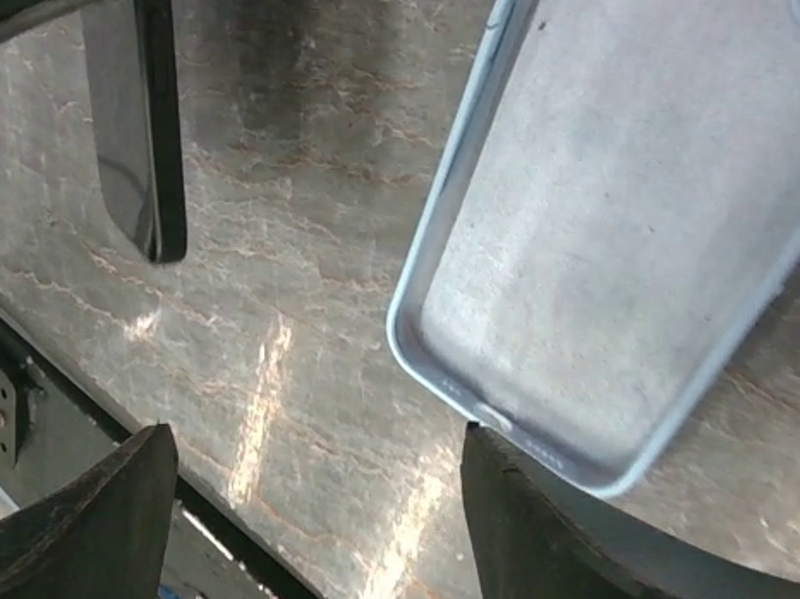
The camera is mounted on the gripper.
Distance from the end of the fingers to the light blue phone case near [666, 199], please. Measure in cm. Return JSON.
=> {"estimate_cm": 9.0}
